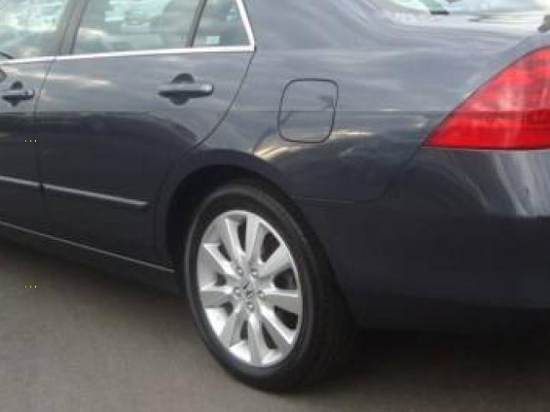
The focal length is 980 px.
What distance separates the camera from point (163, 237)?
3693 millimetres

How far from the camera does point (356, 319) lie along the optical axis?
3.12 meters

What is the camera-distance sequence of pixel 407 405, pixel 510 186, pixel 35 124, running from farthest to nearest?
pixel 35 124 → pixel 407 405 → pixel 510 186

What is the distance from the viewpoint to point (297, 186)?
10.1ft

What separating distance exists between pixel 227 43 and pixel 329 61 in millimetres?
536

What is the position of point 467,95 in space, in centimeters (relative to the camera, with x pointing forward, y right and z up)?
(272, 54, 31)

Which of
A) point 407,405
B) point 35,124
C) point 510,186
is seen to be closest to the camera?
point 510,186

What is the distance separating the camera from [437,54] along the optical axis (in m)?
2.84

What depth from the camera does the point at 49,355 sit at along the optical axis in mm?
3980

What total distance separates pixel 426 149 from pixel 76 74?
185 centimetres

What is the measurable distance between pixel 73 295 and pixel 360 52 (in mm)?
2282

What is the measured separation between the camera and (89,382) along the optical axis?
3.68 m

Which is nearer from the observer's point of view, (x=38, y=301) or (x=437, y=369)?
(x=437, y=369)

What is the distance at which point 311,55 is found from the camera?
316 cm

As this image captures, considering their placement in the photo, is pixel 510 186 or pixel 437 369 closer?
pixel 510 186

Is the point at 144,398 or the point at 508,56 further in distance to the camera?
the point at 144,398

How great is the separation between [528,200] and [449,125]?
1.00 feet

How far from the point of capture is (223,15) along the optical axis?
3.55m

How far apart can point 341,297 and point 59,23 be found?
1.96 m

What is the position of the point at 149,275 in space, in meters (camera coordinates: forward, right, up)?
(3.88, -0.49, -0.27)

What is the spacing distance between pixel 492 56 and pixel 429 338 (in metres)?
1.47

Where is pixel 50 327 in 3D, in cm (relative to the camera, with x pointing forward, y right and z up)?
(430, -96, -52)

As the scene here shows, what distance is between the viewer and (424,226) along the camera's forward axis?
110 inches
